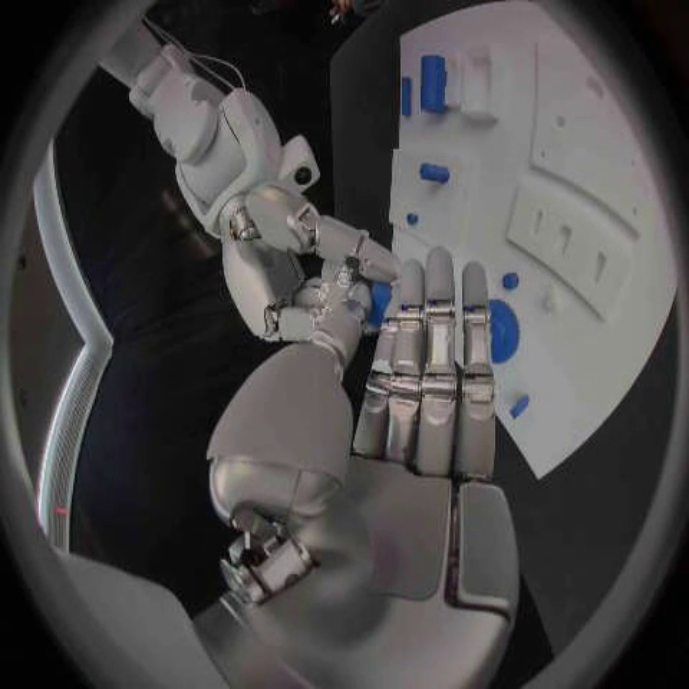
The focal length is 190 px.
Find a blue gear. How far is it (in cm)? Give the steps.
Location: (501, 330)
Opposite edges: (504, 302), (504, 362)
Span in the image = 362 - 302 = 60 px
Physical span: about 5.4 cm
Distance = focal length * physical span / span in the image = 190 * 5.4 / 60 = 17.1 cm
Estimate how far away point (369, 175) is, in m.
0.37
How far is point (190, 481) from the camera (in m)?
0.49
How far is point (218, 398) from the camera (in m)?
0.72
